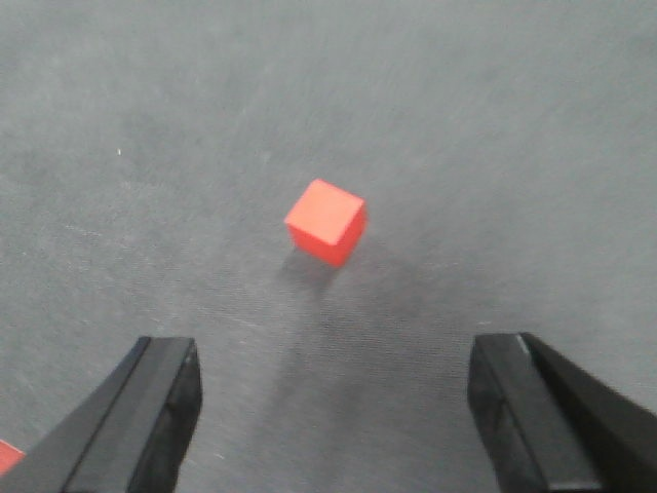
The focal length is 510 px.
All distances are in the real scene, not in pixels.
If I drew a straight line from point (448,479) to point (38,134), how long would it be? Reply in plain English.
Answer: The distance of point (448,479) from point (38,134) is about 39.2 cm.
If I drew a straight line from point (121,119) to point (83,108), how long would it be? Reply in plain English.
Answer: The distance of point (121,119) from point (83,108) is about 3.9 cm.
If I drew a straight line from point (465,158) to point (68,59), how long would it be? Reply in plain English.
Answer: The distance of point (465,158) from point (68,59) is about 36.0 cm.
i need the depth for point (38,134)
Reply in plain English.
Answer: The z-distance from the camera to point (38,134) is 41.6 cm.
